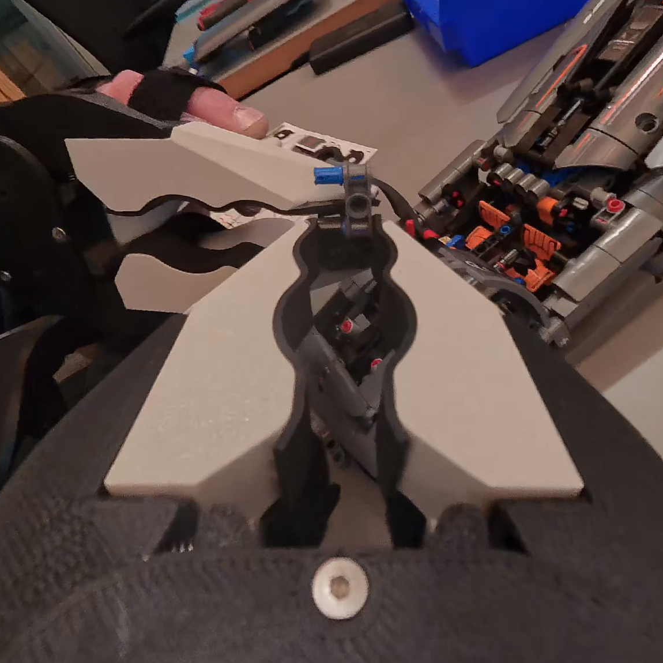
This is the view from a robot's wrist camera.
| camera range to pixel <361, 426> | 22 centimetres |
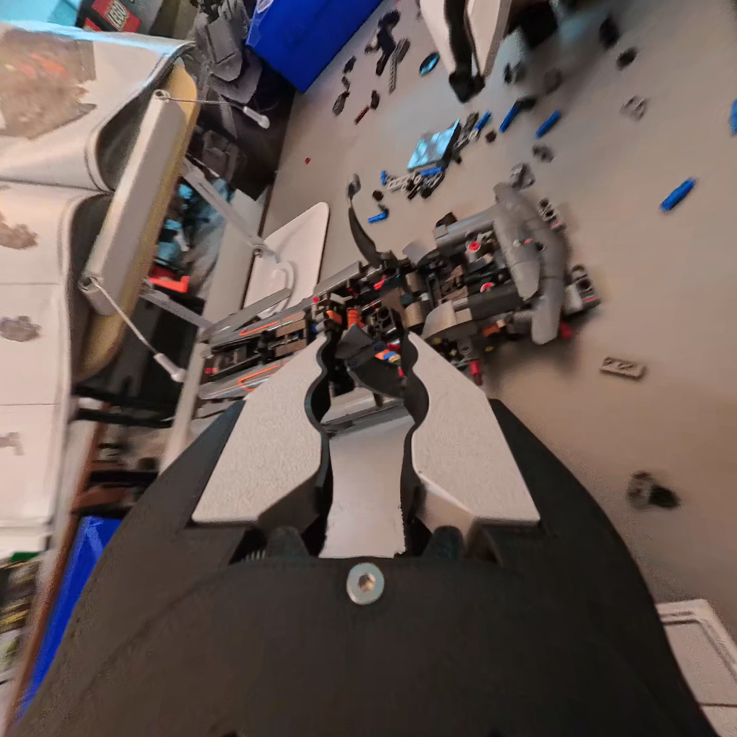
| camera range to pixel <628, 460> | 14 centimetres |
